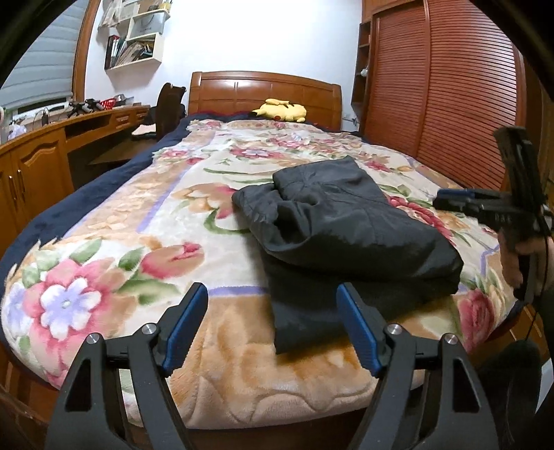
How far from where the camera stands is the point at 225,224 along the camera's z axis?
0.337m

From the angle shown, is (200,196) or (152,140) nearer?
(200,196)

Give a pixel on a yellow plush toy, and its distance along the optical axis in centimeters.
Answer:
(282, 109), 162.2 centimeters

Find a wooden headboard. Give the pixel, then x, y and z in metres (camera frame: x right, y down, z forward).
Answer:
[263,93], at (-0.069, -1.267, 1.658)

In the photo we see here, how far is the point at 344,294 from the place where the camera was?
101 millimetres

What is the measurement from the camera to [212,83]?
5.053 feet

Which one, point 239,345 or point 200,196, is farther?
point 200,196

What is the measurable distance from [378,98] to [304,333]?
1930mm

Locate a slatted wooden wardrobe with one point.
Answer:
[461, 93]

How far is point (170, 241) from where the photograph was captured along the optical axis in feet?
0.914

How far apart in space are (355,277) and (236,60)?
212.2 cm

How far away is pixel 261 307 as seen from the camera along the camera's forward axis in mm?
195

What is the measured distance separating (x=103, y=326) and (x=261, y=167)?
563mm

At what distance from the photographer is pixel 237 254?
10.76 inches

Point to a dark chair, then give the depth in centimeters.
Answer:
(170, 111), 112.5 centimeters

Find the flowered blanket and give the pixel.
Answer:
(139, 242)

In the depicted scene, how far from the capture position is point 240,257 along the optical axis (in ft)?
0.882

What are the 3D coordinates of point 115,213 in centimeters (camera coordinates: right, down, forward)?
(-30.2, -3.7, 33.4)

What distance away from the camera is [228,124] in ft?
4.677

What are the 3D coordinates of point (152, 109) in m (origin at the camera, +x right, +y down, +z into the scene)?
(-1.083, -1.133, 1.499)

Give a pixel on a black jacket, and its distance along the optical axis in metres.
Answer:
(339, 235), 0.179 metres

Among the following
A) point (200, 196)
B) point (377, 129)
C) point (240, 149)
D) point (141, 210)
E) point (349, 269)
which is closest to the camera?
point (349, 269)

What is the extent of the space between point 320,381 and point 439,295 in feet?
0.620
